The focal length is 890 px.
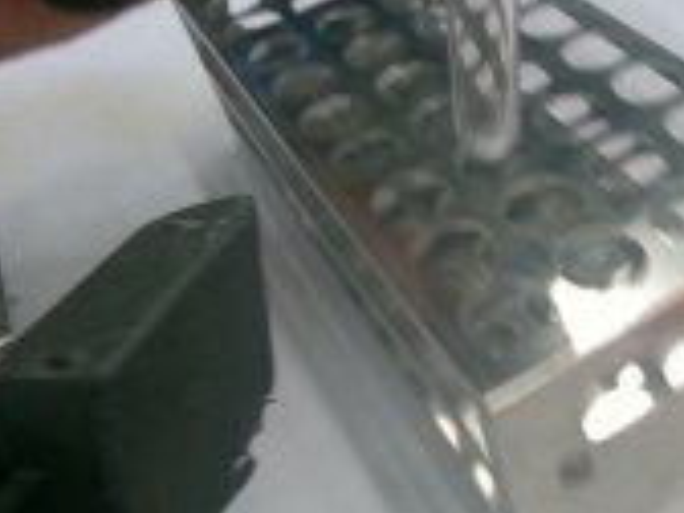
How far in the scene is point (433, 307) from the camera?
18.3 cm

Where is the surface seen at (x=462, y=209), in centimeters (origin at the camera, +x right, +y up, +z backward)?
(2.8, 1.1, -20.1)

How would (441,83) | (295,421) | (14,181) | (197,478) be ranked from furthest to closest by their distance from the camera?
(14,181) > (295,421) > (441,83) > (197,478)

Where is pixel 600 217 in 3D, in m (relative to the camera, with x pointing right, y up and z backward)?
(0.056, 0.009, -0.187)

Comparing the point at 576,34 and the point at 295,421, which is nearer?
the point at 576,34

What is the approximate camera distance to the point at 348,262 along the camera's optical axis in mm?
244

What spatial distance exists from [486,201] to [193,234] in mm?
117

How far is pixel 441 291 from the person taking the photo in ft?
0.607

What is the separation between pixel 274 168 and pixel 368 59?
5.7 cm

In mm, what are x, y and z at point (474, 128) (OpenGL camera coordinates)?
(32, 31, -208)

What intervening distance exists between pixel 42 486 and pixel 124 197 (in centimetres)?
31.5

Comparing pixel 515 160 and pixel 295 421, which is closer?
pixel 515 160

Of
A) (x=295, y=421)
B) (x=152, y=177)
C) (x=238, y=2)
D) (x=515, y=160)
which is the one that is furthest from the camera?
(x=152, y=177)

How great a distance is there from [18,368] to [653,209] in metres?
0.145

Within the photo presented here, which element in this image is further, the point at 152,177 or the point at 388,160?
the point at 152,177

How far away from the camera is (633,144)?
202 millimetres

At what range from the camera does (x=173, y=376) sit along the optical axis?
0.082 metres

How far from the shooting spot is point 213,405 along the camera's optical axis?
0.089 meters

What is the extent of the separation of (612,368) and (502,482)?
3.3cm

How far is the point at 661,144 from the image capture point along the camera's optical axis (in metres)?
0.199

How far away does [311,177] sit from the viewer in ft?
0.759

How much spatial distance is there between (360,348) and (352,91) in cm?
8.0

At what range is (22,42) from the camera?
0.758ft
